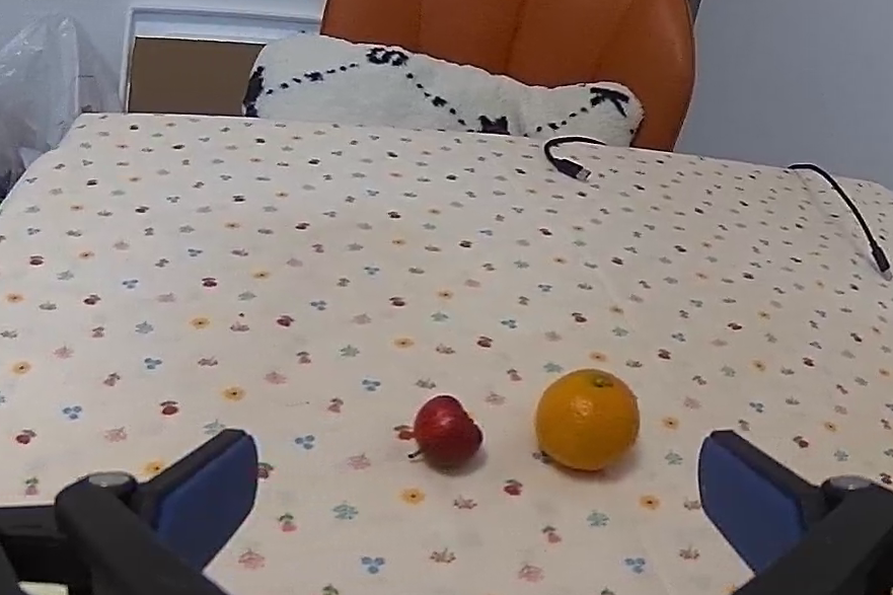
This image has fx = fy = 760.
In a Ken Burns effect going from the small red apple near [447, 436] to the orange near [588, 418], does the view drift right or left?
right

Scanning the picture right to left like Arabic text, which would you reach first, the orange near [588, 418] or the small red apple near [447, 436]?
the orange

